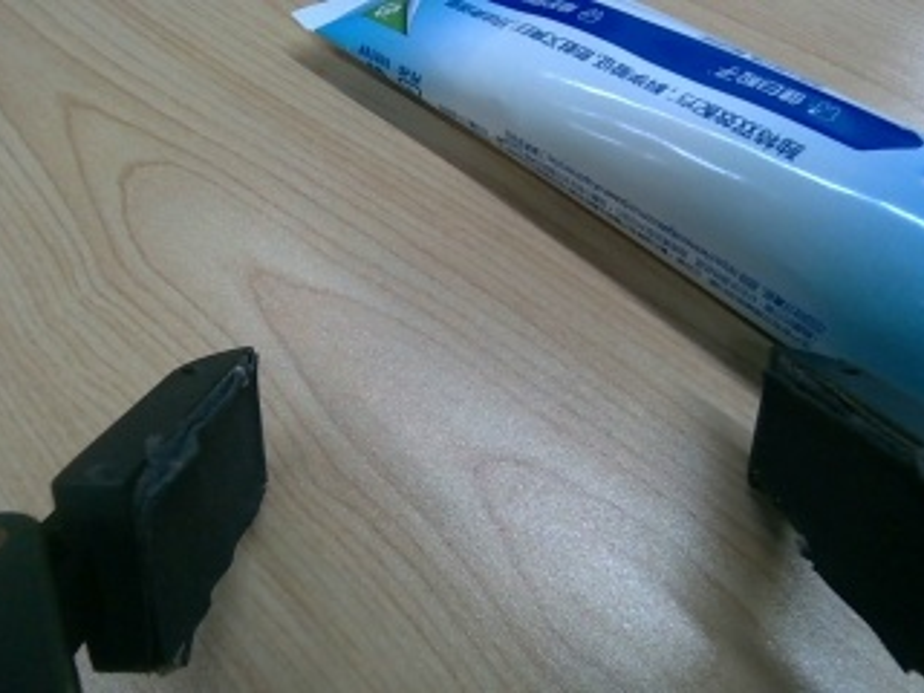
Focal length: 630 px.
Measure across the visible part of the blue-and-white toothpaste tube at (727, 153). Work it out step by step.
Physical size ≈ 3.6 cm
Endpoints: (673, 261), (770, 68)
Size in pixels = √((770 - 673)² + (261 - 68)²) = 216 px
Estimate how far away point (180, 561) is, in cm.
6.5
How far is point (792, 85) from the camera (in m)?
0.103
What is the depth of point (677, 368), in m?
0.112
